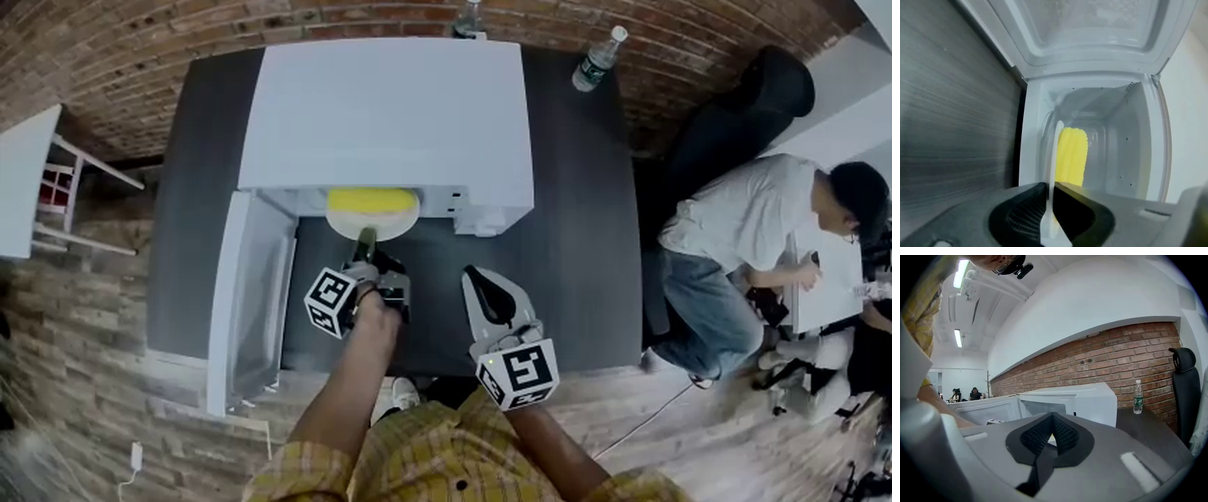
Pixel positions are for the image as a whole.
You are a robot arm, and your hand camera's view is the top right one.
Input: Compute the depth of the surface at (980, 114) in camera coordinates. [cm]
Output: Estimated at 9.8 centimeters.
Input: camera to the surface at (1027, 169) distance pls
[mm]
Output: Estimated at 139 millimeters.
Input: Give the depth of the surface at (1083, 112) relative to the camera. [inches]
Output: I'd estimate 14.2 inches.
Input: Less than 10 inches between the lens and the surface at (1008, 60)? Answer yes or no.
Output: Yes
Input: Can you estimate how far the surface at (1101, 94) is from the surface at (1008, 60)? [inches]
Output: I'd say 8.2 inches.
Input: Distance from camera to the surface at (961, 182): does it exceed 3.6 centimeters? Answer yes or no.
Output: Yes
